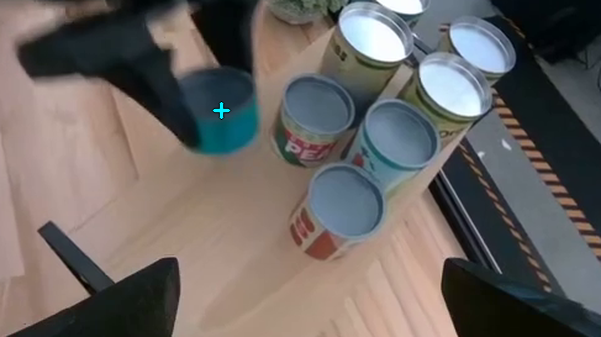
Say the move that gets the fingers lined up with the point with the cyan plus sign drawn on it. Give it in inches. 1.9 to the left, then 0.8 up
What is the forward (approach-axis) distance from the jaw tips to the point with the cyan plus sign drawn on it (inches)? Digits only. 6.9
